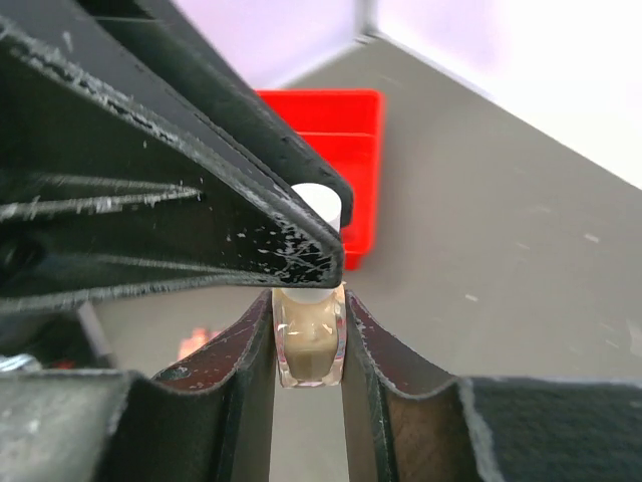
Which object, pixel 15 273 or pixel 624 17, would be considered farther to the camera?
pixel 624 17

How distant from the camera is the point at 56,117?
6.9 centimetres

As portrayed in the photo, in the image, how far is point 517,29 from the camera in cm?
60.1

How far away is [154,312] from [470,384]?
1.794ft

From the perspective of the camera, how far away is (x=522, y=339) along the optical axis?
454mm

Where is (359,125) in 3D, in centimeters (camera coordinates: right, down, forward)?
(6.3, -19.4, 64.1)

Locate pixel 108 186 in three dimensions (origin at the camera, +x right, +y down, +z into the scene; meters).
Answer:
(-0.042, -0.012, 0.078)

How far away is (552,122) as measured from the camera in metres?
0.62

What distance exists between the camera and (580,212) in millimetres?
537

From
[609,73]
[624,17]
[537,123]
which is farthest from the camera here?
[537,123]

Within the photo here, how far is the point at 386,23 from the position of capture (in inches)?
32.49

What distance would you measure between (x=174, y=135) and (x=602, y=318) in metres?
0.54

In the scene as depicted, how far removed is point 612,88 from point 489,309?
0.36 m

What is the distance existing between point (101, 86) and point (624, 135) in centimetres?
69.1

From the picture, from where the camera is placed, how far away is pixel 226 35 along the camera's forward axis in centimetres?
70.6

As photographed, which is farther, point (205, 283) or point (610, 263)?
point (610, 263)

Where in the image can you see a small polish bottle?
[308, 346]

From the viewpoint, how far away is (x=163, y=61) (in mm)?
84
